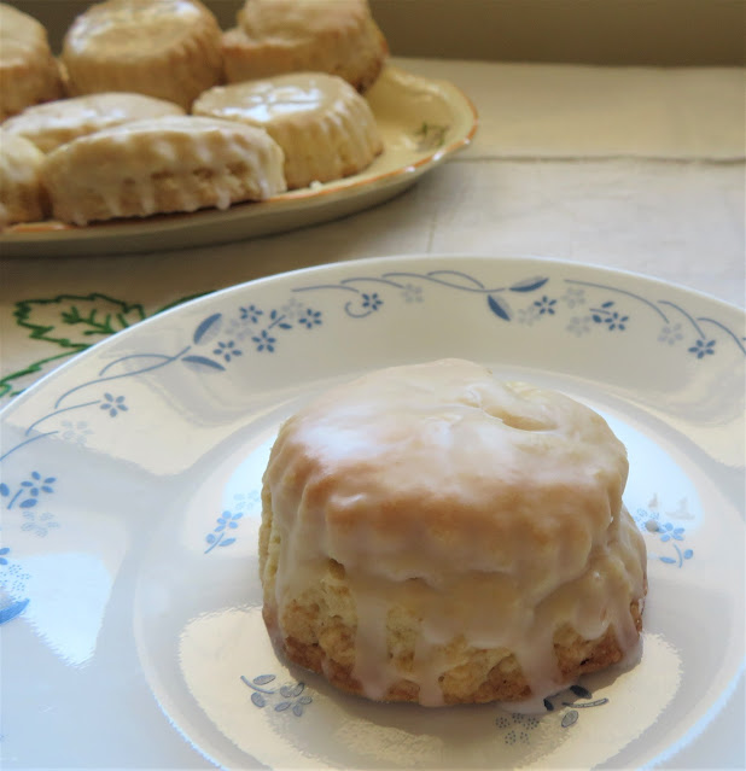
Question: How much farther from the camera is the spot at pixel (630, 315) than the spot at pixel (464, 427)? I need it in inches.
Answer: 2.8 in.

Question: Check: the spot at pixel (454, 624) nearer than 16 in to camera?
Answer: Yes.

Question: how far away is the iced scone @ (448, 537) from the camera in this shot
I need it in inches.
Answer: 9.1 in.

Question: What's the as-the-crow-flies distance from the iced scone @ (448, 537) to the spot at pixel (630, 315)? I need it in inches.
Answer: 4.3 in.

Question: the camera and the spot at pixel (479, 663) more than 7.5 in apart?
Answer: Yes.

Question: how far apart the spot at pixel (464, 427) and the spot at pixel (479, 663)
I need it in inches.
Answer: 1.7 in.

